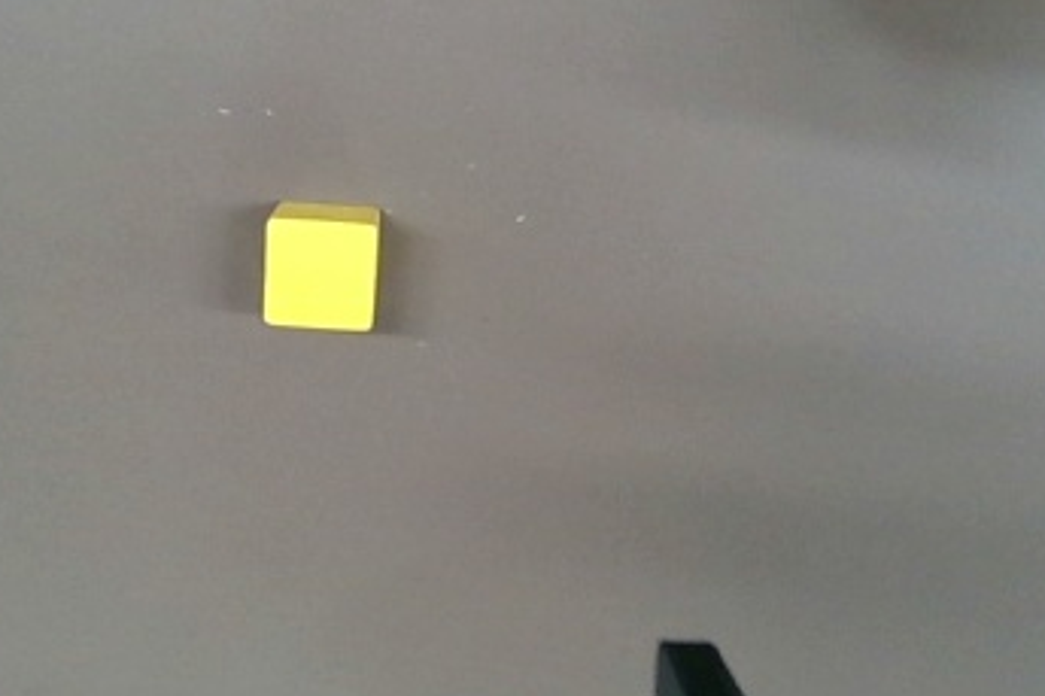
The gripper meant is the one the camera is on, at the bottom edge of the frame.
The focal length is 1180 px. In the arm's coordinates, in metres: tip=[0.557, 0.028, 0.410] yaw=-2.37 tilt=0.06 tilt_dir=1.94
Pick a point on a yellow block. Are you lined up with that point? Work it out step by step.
Yellow block: at (320, 250)
Going straight down, the gripper lands at: (388, 221)
Error right in the picture ≈ -0.029 m
Error up in the picture ≈ -0.005 m
Picture right, in the arm's axes = (cos(yaw), sin(yaw)) = (cos(-2.37), sin(-2.37)) = (-0.717, -0.697)
Picture up, in the arm's axes = (-sin(yaw), cos(yaw)) = (0.697, -0.717)
Move = error right * picture right + error up * picture up = -0.029 * (-0.717, -0.697) + (-0.005) * (0.697, -0.717) = (0.017, 0.024) m
New position = tip + move = (0.557, 0.028) + (0.017, 0.024) = (0.574, 0.052) m
Length of the move = sqrt(0.017^2 + 0.024^2) = 0.029 m
Lined up (within 0.02 m)? 0.029 >= 0.02, so no
